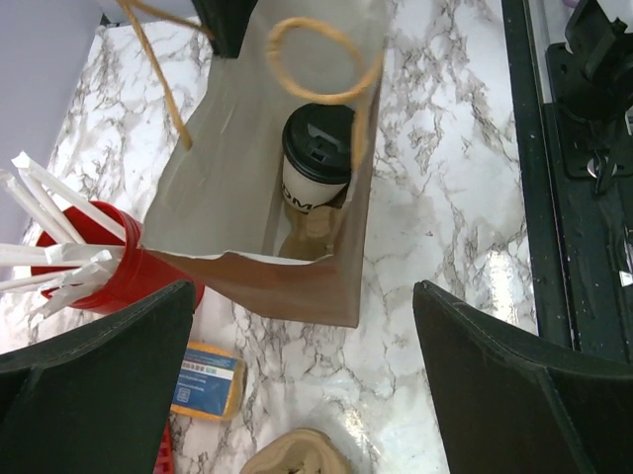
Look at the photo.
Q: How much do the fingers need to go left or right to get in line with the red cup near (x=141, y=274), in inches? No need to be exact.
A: 7 inches to the left
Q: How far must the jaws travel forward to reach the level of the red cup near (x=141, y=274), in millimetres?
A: About 138 millimetres
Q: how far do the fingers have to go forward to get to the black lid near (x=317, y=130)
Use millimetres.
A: About 233 millimetres
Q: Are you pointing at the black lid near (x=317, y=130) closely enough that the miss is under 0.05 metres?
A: Nope
